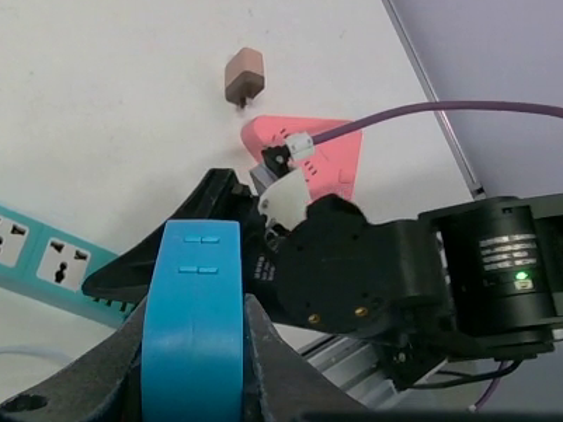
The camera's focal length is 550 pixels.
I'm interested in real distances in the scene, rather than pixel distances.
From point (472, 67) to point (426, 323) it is 665 mm.
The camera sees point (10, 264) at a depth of 375 mm.
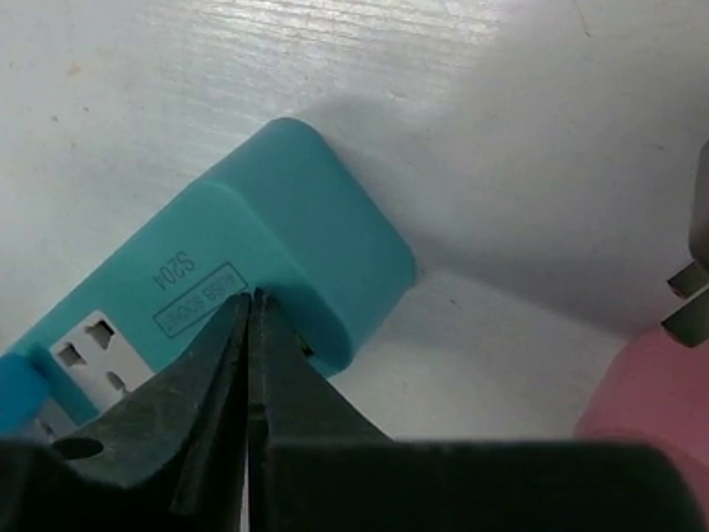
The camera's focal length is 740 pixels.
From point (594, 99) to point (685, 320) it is 41 mm.
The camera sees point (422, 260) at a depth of 164 mm.
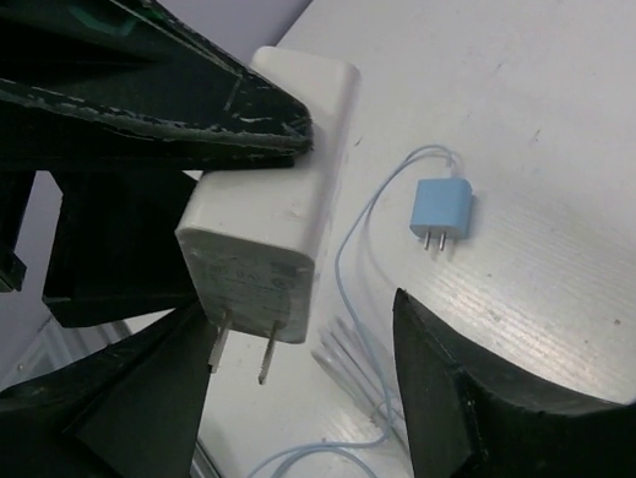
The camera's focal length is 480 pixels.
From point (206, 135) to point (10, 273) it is 90 mm.
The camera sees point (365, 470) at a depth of 347 mm.
